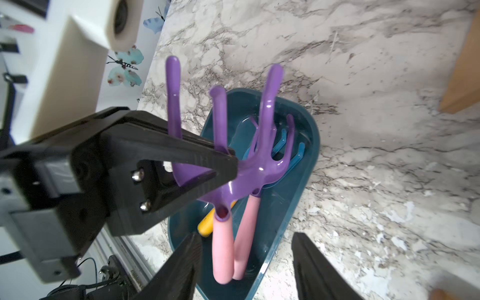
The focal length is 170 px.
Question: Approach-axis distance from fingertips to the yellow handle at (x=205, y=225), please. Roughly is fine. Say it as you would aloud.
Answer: thirteen centimetres

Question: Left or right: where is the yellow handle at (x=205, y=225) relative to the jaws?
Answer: left

